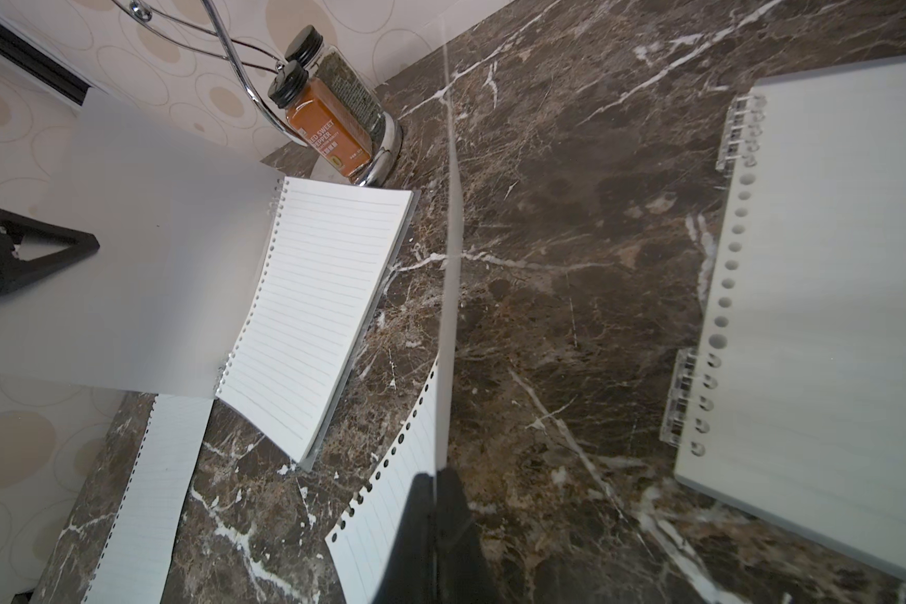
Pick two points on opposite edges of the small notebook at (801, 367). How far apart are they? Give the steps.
Actual size ≈ 21.4 cm
Opposite edges: (801, 74), (801, 533)
Apparent size = 533 - 74 = 459 px
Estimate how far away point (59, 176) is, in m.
0.325
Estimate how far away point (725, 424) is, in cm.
15.3
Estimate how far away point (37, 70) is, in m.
0.591
